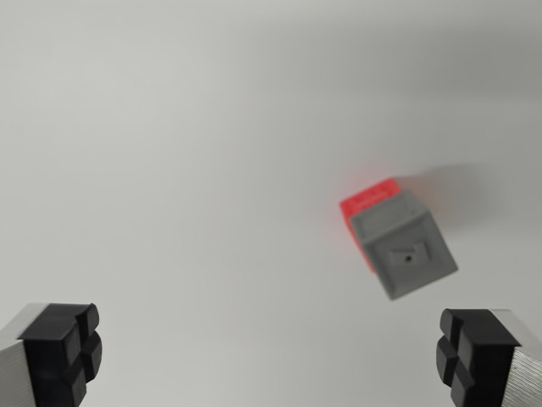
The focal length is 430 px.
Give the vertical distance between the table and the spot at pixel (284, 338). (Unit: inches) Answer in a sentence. Its height is 0.0in.
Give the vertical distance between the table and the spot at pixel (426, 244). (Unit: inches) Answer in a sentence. Its height is 4.2in.
